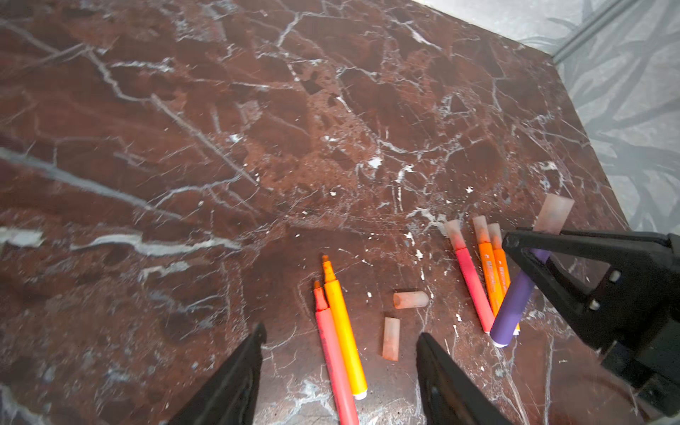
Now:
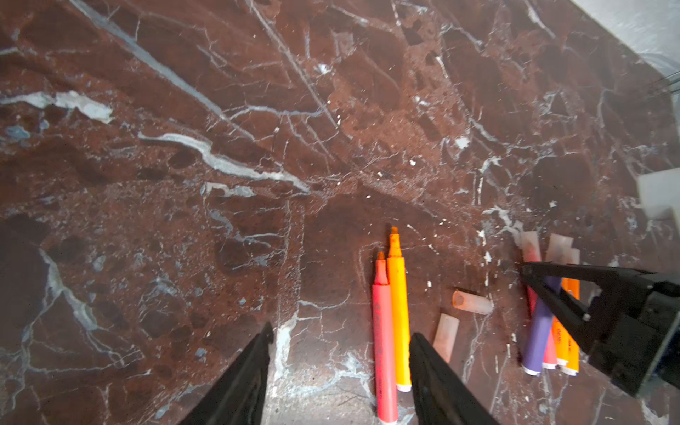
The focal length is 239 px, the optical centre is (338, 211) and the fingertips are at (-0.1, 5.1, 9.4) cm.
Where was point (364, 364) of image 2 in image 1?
[322, 386]
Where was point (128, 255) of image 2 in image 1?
[77, 358]
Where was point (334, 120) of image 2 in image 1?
[253, 179]
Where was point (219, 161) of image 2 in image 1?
[151, 247]
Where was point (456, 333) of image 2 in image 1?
[399, 332]
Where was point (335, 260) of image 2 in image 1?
[276, 301]
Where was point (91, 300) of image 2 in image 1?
[47, 410]
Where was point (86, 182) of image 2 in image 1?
[26, 304]
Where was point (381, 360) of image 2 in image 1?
[333, 377]
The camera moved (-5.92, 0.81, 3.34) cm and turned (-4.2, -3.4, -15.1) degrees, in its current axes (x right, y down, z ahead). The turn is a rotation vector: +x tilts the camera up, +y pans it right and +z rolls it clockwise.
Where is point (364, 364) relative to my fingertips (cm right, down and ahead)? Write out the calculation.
In image 1: (322, 386)
Lens distortion: small
Without the rotation = (322, 386) rotated by (4.2, 3.4, 15.1) degrees = (296, 352)
Disparity in x = 296 - 364 = -68 px
Pixels from centre = 296 - 338 = -42 px
Depth = (focal length * move right - pixels from centre * move ahead) / disparity = (239 * (-5.92) - (-42) * 3.34) / (-68) = (-1414.88 - (-140.28)) / (-68) = -1274.6 / (-68) = 18.7 cm
Right of the camera ~ 2.0 cm
Down from the camera ~ 11.2 cm
From the fingertips = (right, down, depth) - fingertips = (2.0, 11.2, 18.7) - (-0.1, 5.1, 9.4) = (2.1, 6.1, 9.3) cm
Would the fingertips close on that exact spot? no
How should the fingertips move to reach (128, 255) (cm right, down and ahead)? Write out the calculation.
In image 1: (77, 358)
Lens distortion: small
Without the rotation = (77, 358) rotated by (4.2, 3.4, 15.1) degrees = (89, 263)
Disparity in x = 89 - 128 = -39 px
Pixels from centre = 89 - 338 = -249 px
Depth = (focal length * move right - pixels from centre * move ahead) / disparity = (239 * (-5.92) - (-249) * 3.34) / (-39) = (-1414.88 - (-831.66)) / (-39) = -583.22 / (-39) = 15.0 cm
Right of the camera ~ -13.3 cm
Down from the camera ~ 2.6 cm
From the fingertips = (right, down, depth) - fingertips = (-13.3, 2.6, 15.0) - (-0.1, 5.1, 9.4) = (-13.2, -2.5, 5.6) cm
Would the fingertips close on that exact spot? no
